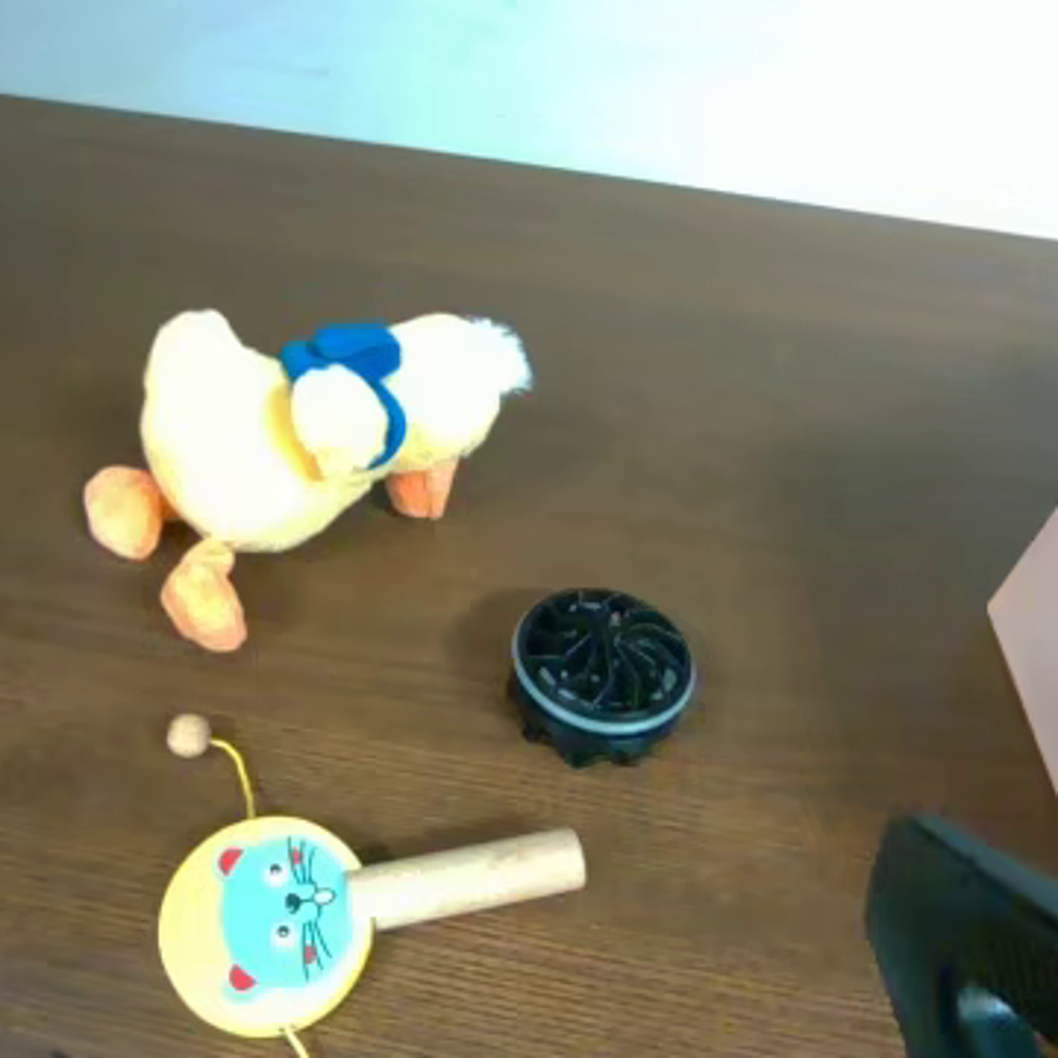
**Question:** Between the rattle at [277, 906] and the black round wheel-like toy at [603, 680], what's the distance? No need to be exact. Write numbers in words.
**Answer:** eleven centimetres

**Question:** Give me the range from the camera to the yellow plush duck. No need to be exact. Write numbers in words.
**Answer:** twenty-eight centimetres

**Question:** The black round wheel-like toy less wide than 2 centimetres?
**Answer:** nope

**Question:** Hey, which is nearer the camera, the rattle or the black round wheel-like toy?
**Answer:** the rattle

